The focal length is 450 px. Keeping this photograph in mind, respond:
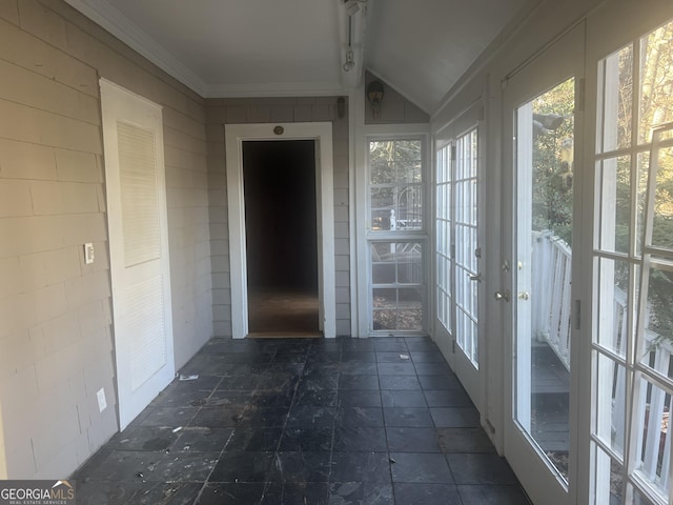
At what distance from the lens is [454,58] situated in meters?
2.98

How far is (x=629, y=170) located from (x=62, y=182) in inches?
96.6

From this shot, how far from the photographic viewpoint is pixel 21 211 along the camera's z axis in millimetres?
2000

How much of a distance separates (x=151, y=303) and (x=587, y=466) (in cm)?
285

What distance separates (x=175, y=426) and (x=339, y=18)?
2863 millimetres

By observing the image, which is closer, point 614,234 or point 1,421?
point 614,234

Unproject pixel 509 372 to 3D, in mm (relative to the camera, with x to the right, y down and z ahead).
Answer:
(900, 626, 2342)

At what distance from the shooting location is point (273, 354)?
4.23 metres

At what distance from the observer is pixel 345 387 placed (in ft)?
11.2

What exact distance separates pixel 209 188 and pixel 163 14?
6.56ft

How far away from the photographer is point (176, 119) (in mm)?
3854

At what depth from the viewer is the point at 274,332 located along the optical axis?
16.1ft

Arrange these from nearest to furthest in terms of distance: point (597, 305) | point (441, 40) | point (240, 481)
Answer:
point (597, 305) → point (240, 481) → point (441, 40)

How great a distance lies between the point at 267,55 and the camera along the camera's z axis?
3.68m

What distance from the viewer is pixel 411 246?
4.68m

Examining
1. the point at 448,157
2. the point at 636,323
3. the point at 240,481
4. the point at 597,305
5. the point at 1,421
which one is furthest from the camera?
the point at 448,157

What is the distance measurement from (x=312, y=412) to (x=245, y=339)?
1861 mm

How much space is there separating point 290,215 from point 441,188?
163 inches

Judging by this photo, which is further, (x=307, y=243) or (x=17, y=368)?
(x=307, y=243)

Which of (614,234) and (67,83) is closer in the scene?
(614,234)

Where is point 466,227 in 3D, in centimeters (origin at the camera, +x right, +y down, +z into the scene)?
(94, -18, 327)

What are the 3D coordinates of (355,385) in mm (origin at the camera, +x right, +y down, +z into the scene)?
(150, 1023, 3463)

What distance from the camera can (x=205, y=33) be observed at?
3.18 m
